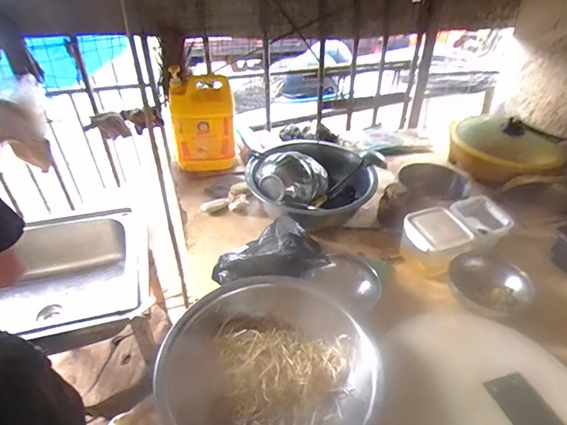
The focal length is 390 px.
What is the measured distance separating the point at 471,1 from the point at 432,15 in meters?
0.17

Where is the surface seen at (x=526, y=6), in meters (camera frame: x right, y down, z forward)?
(0.840, -0.713, 1.352)

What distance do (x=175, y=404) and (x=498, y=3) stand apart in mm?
1644

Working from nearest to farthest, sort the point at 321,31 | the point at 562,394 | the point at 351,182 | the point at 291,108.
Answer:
the point at 562,394
the point at 351,182
the point at 321,31
the point at 291,108

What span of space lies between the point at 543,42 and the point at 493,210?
0.74 m

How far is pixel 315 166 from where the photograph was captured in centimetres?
110.7

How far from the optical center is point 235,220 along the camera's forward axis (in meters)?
1.10

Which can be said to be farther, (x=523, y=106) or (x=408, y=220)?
(x=523, y=106)

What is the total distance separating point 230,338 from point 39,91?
0.95 meters

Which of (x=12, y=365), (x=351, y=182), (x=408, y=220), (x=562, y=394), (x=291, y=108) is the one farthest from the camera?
(x=291, y=108)

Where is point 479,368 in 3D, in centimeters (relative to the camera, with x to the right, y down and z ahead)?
(36.6, 29.2, 73.1)

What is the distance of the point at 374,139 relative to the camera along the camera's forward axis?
146.6 centimetres

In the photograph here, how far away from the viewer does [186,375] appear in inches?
27.69

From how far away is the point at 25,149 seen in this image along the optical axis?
1.10m

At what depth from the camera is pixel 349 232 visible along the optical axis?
1.10m

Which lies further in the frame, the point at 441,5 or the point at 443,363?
the point at 441,5

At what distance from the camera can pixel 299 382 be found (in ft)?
2.31

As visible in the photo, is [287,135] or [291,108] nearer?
[287,135]

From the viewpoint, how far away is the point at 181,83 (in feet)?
3.76

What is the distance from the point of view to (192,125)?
1.19m

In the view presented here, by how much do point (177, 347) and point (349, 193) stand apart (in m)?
0.68

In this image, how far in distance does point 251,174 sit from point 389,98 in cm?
73.7

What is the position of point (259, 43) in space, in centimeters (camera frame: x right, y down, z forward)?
(-7.8, -55.4, 128.0)
